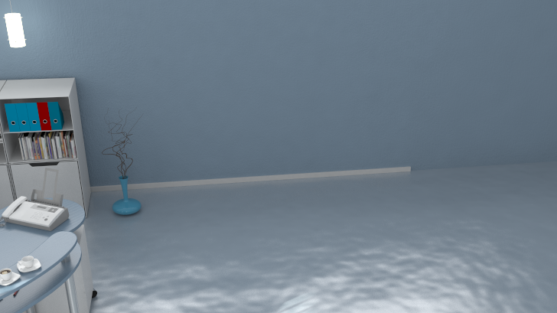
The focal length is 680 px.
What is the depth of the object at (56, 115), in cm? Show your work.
Opposite edges: (53, 101), (58, 129)
Physical size ≈ 24.3 cm
Size in the image = √((58 - 53)² + (129 - 101)²) = 28 px
Distance = focal length · physical size / size in the image = 680 · 24.3 / 28 = 590.1 cm
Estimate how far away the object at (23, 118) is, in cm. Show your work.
Opposite edges: (21, 102), (24, 131)
Physical size ≈ 24.1 cm
Size in the image = √((24 - 21)² + (131 - 102)²) = 29 px
Distance = focal length · physical size / size in the image = 680 · 24.1 / 29 = 565.1 cm
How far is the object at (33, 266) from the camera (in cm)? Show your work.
Opposite edges: (17, 267), (41, 264)
Physical size ≈ 13.5 cm
Size in the image = √((41 - 17)² + (267 - 264)²) = 24 px
Distance = focal length · physical size / size in the image = 680 · 13.5 / 24 = 382.5 cm
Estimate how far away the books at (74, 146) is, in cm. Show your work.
Opposite edges: (71, 132), (75, 158)
Physical size ≈ 23.0 cm
Size in the image = √((75 - 71)² + (158 - 132)²) = 26 px
Distance = focal length · physical size / size in the image = 680 · 23.0 / 26 = 601.5 cm
